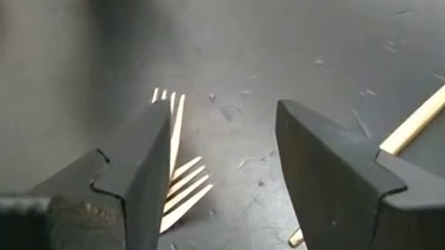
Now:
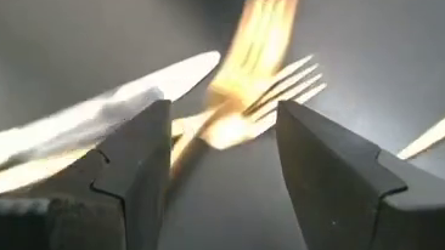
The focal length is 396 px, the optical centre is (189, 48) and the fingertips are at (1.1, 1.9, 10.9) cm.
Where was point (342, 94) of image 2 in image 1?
[238, 185]
